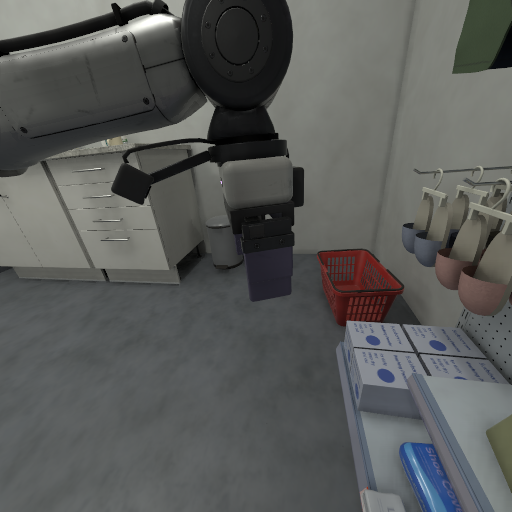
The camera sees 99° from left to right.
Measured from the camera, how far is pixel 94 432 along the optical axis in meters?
0.731

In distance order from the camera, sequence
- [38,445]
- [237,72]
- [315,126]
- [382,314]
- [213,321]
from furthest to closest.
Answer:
[315,126], [213,321], [382,314], [38,445], [237,72]

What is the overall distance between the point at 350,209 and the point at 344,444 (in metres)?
1.392

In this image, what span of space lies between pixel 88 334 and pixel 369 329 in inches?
53.80

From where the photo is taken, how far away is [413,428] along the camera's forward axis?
1.775ft

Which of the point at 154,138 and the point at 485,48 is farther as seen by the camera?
the point at 154,138

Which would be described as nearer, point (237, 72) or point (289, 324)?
point (237, 72)

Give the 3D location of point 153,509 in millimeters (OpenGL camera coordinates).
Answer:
(-265, -655, -557)

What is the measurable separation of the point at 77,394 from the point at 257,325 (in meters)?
0.788

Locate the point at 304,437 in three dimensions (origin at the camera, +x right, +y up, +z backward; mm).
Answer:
(150, -562, -668)

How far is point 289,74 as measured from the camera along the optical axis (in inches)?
52.18

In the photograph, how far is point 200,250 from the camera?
6.603ft

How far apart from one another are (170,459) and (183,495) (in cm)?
10.0

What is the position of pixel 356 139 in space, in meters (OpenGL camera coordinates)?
(0.655, 0.760, -1.407)

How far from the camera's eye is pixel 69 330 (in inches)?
47.50

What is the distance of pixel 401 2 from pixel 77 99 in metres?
1.766

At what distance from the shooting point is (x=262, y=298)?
191 mm

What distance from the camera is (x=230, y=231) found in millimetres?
1581

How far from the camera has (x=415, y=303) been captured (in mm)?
1085

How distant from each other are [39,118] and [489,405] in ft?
2.202

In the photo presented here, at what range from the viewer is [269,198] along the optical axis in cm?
16.7

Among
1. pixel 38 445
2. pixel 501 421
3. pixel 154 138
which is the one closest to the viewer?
pixel 501 421

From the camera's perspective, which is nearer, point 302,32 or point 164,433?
point 164,433
